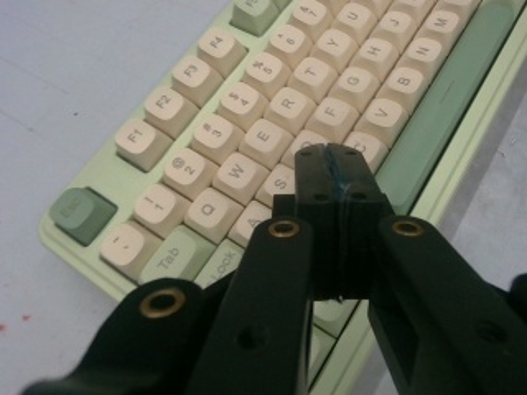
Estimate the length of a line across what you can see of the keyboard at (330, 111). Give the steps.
Physical size ≈ 20.8 cm
Edge pixels: (69, 184), (523, 59)
Size in the image = √((523 - 69)² + (184 - 59)²) = 471 px
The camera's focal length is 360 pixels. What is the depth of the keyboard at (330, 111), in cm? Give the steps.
Distance = focal length · physical size / size in the image = 360 · 20.8 / 471 = 15.9 cm
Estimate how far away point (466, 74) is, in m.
0.15
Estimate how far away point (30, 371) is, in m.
0.15
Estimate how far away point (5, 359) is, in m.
0.16
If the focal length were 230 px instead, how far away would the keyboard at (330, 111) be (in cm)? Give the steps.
Distance = focal length · physical size / size in the image = 230 · 20.8 / 471 = 10.2 cm
